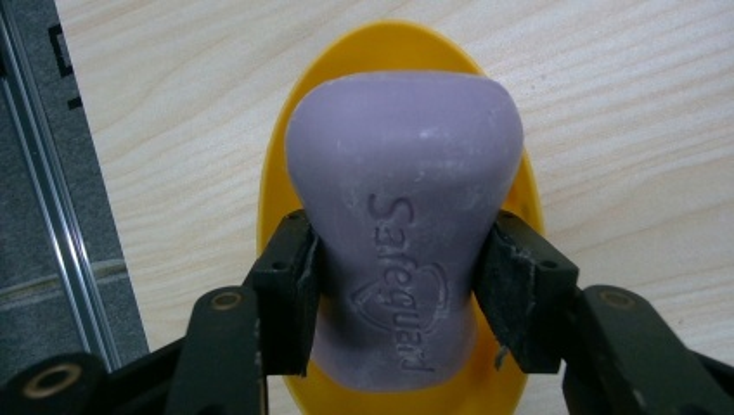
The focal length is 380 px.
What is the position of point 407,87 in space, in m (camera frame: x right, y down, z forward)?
(0.008, -0.023, 0.070)

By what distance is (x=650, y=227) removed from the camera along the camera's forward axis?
0.143m

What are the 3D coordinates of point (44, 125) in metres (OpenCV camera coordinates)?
(-0.854, -0.219, 0.985)

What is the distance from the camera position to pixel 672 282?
14.3 centimetres

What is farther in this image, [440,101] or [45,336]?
[45,336]

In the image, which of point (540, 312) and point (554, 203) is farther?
point (554, 203)

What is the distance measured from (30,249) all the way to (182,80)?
1.207 metres

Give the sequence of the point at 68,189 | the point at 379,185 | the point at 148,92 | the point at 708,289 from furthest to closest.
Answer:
1. the point at 68,189
2. the point at 148,92
3. the point at 708,289
4. the point at 379,185

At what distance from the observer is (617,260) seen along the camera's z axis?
14.5 centimetres

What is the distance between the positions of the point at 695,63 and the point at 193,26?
0.204 meters

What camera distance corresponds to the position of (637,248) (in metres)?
0.144

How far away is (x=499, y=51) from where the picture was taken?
0.486 feet

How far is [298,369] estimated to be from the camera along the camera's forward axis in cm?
7.4

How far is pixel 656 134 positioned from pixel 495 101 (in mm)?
111

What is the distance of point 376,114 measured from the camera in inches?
2.66

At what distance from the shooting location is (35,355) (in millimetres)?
1043

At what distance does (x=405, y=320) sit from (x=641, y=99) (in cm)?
13.0

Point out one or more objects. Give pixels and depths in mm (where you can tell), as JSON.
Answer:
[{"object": "yellow dish", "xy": [277, 173]}, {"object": "purple soap", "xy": [402, 217], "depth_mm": 71}]
